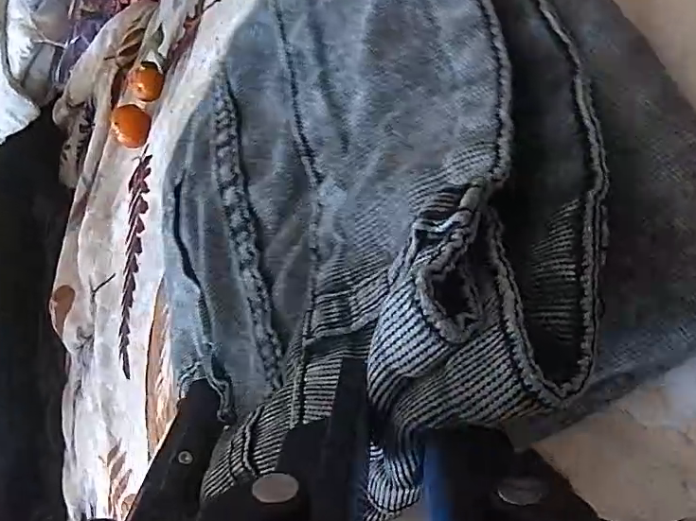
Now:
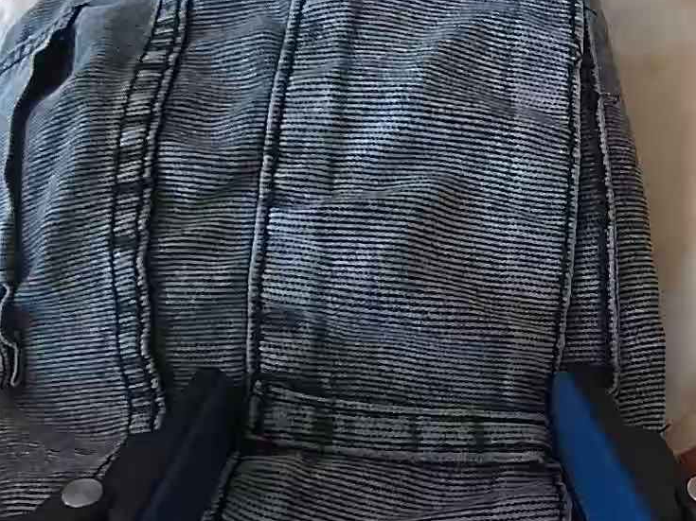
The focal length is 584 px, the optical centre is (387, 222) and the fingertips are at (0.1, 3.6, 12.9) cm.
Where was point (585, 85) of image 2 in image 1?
out of view
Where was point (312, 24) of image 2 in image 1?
[297, 55]
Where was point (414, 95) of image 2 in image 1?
[368, 65]
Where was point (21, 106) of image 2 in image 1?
[175, 226]
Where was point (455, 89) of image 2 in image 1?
[394, 42]
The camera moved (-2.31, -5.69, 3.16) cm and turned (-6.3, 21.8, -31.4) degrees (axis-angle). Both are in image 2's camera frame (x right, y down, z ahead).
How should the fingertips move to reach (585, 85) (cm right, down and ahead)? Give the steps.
Same point in image 1: out of view, so can't triangulate
Estimated depth ≈ 11.9 cm
Right of the camera ≈ 4.3 cm
Down from the camera ≈ -3.0 cm
Offset = (right, down, depth) − fingertips = (4.3, -3.0, 11.9) − (0.1, 3.6, 12.9) = (4.2, -6.6, -1.0) cm
Would the fingertips close on that exact spot? no
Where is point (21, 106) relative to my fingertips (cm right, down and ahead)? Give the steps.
Same point in image 1: (175, 226)
Lens distortion: noticeable, but triangulation still works here
Without the rotation = (175, 226) rotated by (6.3, -21.8, 31.4) degrees = (-68, -55)
Parallax in y = -55 − 106 = -161 px
Pixels from centre = -55 − 222 = -277 px
Depth = (focal length × move down − pixels from centre × move ahead) / parallax = (584 × (-5.69) − (-277) × 3.16) / (-161) = (-3322.96 − (-875.32)) / (-161) = -2447.64 / (-161) = 15.2 cm
Right of the camera ≈ -11.3 cm
Down from the camera ≈ -3.6 cm
Offset = (right, down, depth) − fingertips = (-11.3, -3.6, 15.2) − (0.1, 3.6, 12.9) = (-11.4, -7.2, 2.3) cm
Would the fingertips close on that exact spot? no
